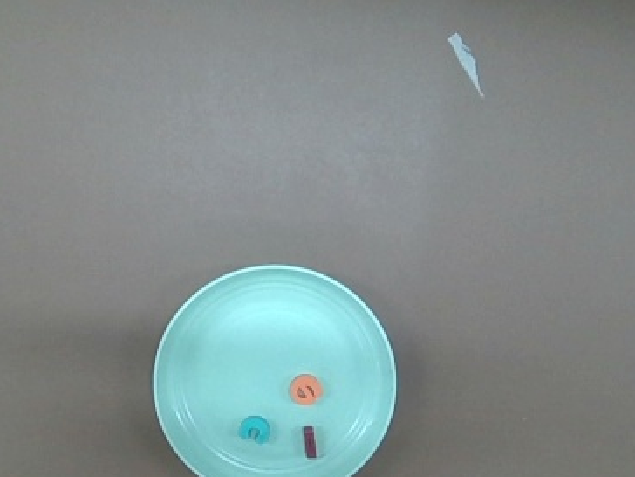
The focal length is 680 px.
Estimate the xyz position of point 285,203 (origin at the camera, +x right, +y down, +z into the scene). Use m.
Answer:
(-0.027, -0.028, 0.559)

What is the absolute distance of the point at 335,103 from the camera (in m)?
0.561

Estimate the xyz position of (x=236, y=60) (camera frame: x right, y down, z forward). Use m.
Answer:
(-0.066, -0.141, 0.554)

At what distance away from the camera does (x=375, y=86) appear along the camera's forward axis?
563 millimetres

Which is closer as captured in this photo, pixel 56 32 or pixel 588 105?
pixel 56 32

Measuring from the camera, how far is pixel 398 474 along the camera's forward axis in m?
0.572

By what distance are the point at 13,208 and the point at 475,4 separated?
40.6cm

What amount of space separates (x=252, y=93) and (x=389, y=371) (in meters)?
0.248

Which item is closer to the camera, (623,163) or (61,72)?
(61,72)

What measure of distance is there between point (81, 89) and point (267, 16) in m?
0.161

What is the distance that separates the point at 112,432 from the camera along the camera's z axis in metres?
0.552

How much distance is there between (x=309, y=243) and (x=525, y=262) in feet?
0.583

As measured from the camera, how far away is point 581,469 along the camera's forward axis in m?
0.585

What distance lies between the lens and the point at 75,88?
0.544m

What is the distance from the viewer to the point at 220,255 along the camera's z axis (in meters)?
0.556

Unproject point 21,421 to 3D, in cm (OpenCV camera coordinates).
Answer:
(-25.4, 15.7, 54.5)

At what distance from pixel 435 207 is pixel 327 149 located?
0.327 feet

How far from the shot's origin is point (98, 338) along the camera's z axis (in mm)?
549

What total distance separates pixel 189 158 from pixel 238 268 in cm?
9.8

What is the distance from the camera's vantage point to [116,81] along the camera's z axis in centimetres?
54.6
